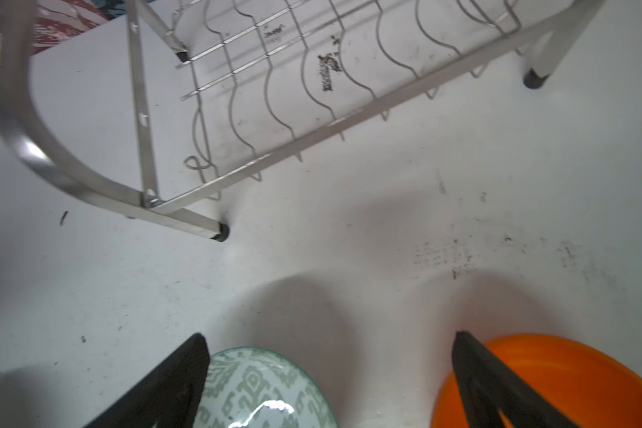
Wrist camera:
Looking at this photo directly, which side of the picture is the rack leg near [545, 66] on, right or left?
right
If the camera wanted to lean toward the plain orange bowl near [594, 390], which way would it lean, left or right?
right
